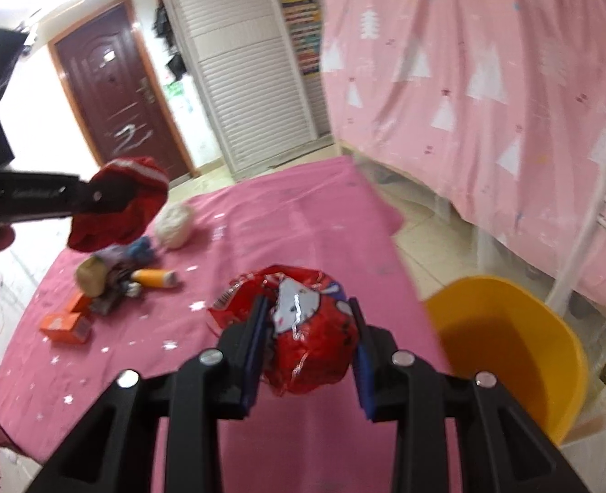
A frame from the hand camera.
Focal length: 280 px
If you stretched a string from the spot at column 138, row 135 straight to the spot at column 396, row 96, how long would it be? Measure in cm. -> About 230.9 centimeters
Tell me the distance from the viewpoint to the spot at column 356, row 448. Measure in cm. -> About 11.5 centimeters
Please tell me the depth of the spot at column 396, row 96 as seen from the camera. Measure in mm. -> About 1088 millimeters
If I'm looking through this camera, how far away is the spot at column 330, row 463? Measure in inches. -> About 4.4 inches
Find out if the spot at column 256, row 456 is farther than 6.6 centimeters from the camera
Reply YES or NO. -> YES
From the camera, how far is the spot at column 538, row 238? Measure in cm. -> About 65.7 centimeters
